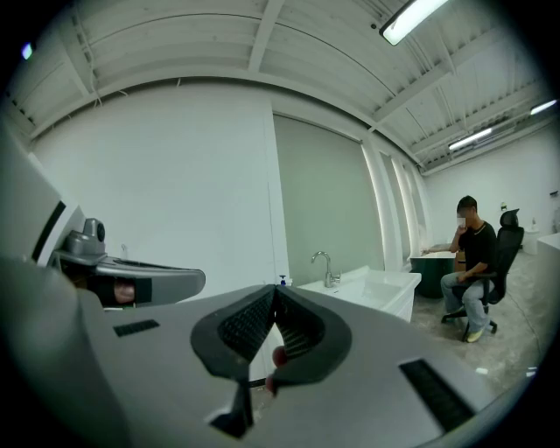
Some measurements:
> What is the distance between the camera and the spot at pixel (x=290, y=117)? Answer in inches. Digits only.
50.2
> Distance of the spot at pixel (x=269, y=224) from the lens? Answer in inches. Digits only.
32.6
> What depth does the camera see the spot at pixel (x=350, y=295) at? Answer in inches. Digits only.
31.1
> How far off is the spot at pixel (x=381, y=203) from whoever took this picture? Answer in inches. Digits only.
60.5
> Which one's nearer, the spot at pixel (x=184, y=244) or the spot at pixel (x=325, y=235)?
spot at pixel (x=184, y=244)
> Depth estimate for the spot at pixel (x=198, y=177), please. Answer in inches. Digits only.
28.9
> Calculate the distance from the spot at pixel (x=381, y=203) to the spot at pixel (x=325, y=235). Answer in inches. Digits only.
43.5
